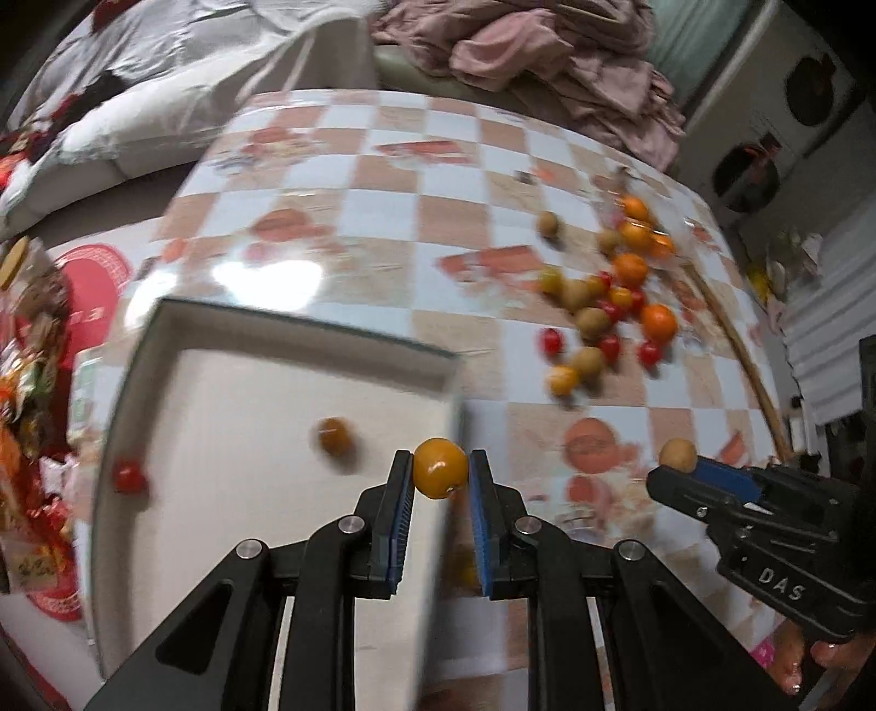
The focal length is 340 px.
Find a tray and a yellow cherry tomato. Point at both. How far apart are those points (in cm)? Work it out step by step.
Tray: pixel (226, 391), depth ≈ 18.5 cm
Yellow cherry tomato: pixel (439, 462), depth ≈ 11.2 cm
Gap across the image ≈ 13.8 cm
Depth gap = 18.5 − 11.2 = 7.3 cm
Total distance = √(gap across the image² + depth gap²) = √(13.8² + 7.3²) = 15.6 cm
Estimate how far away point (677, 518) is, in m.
0.21
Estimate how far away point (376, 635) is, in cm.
14.8
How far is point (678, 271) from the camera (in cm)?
32.6
